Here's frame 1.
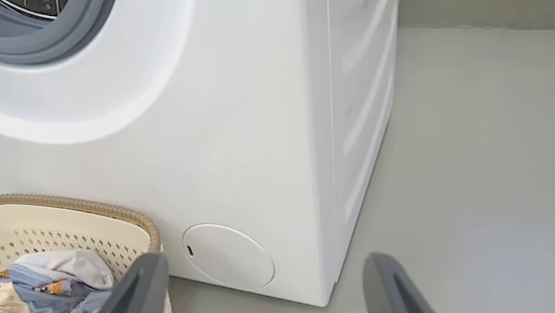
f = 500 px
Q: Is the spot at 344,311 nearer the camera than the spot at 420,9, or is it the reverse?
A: The spot at 344,311.
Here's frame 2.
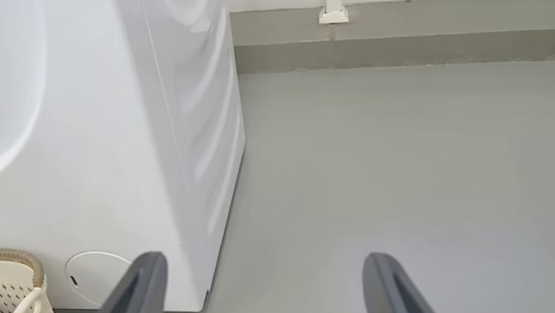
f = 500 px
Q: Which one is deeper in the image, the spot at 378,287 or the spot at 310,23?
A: The spot at 310,23.
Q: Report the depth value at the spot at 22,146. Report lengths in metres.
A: ~0.470m.
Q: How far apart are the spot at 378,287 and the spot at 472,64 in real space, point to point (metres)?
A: ~1.160m.
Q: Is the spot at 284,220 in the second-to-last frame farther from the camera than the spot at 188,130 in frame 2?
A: No.
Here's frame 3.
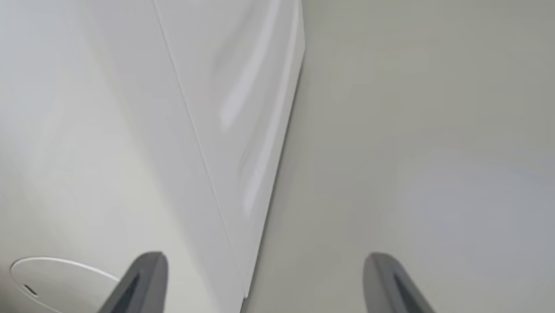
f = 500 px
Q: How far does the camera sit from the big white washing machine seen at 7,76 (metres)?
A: ~0.204m.
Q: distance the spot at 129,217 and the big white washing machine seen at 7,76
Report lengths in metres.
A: ~0.096m.
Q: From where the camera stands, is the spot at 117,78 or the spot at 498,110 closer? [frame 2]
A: The spot at 117,78.
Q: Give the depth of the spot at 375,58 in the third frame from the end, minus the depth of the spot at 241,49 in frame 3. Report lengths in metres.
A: 0.218m.
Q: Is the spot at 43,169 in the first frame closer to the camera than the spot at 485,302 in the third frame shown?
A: No.
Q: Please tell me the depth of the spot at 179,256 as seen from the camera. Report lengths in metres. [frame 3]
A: ~0.288m.
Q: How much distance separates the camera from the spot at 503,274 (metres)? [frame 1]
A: ~0.556m.
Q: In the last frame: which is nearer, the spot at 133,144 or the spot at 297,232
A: The spot at 133,144.
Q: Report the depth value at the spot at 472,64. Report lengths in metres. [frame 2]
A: ~1.152m.
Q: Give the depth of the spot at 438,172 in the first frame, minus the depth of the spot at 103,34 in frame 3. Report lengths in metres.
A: 0.513m.
